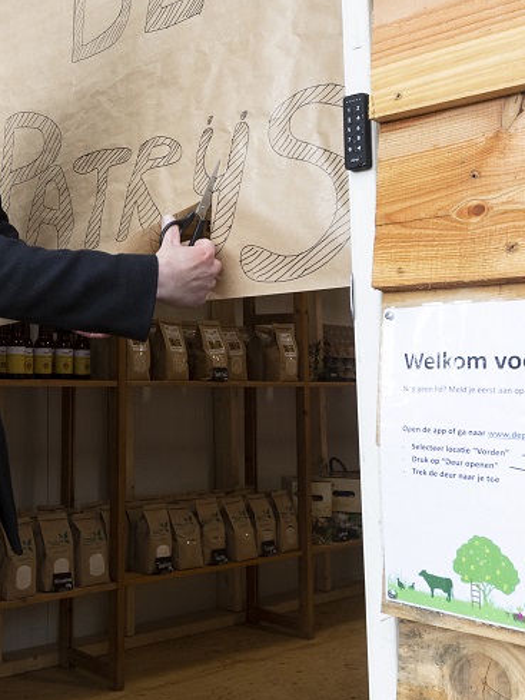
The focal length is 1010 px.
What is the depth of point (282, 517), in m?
4.71
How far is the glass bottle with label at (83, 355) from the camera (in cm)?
404.1
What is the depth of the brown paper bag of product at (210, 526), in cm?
440.6
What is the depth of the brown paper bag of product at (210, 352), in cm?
448.8
